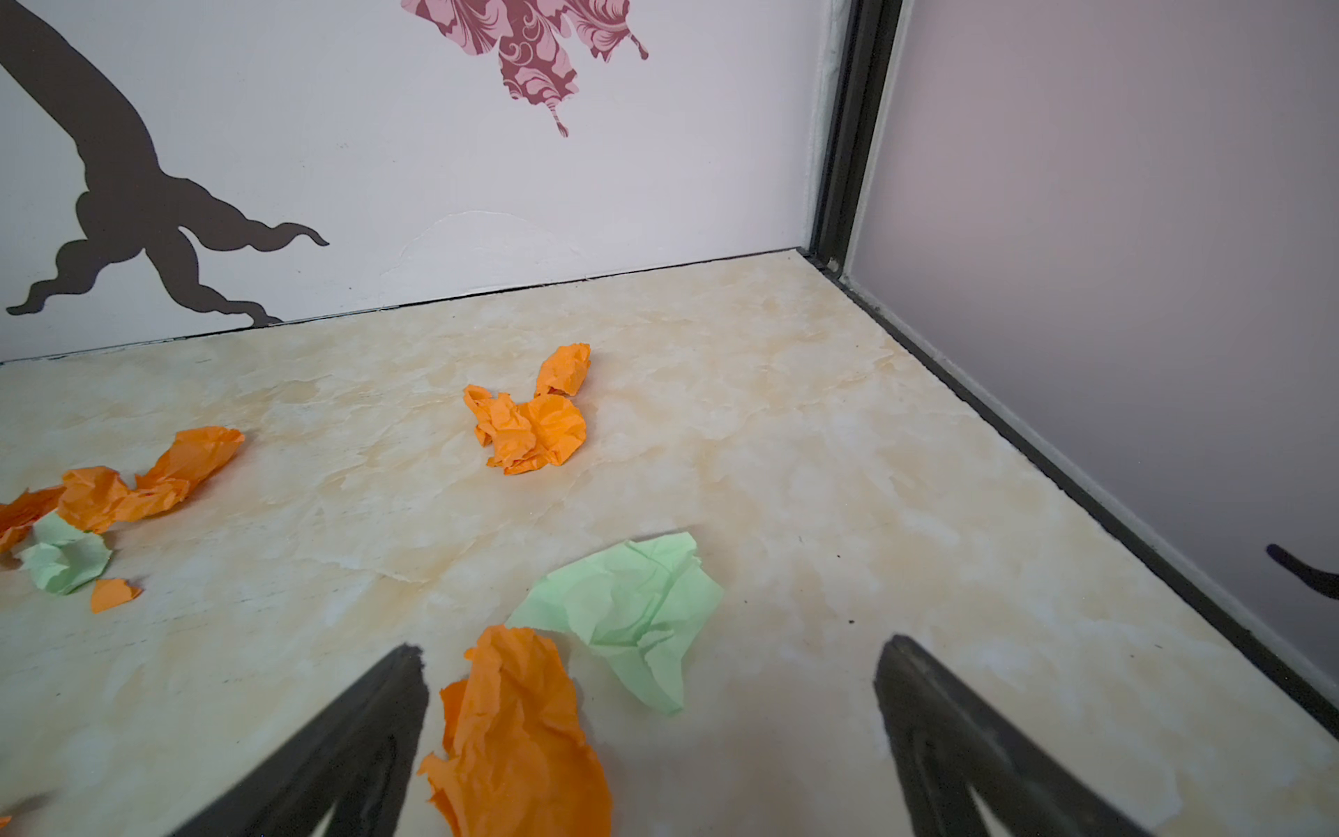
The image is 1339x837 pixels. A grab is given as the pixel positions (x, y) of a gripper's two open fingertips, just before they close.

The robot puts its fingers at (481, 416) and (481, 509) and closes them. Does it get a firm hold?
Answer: No

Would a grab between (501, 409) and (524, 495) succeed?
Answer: Yes

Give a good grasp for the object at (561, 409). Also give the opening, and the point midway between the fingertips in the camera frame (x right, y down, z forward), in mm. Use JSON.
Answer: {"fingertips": [[462, 460], [607, 421]], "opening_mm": 84, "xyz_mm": [-65, 23, 273]}

